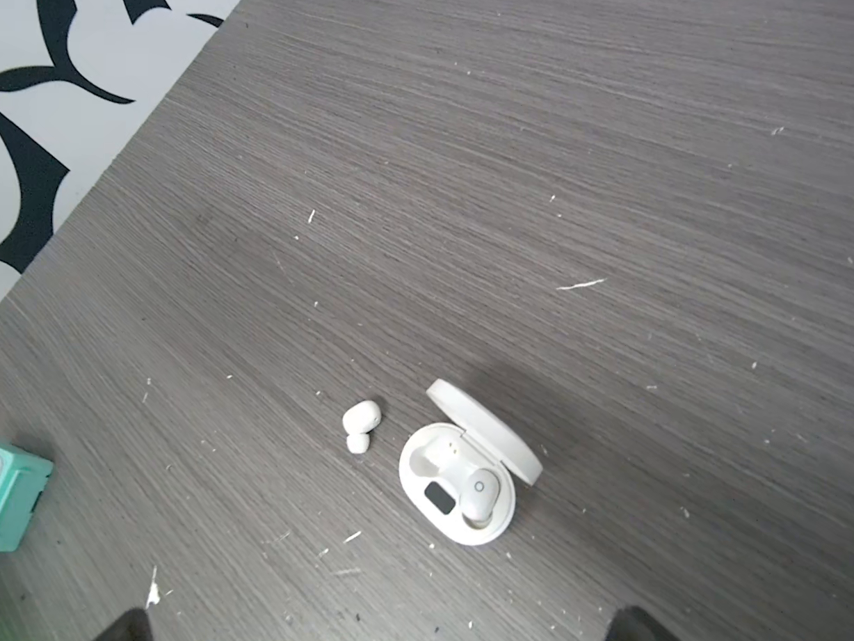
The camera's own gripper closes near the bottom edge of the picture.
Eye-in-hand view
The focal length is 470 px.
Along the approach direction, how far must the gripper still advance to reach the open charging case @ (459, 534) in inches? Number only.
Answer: 4
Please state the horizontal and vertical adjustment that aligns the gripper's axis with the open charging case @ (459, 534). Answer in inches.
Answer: right 1 and down 3
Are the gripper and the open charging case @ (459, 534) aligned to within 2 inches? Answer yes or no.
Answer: no
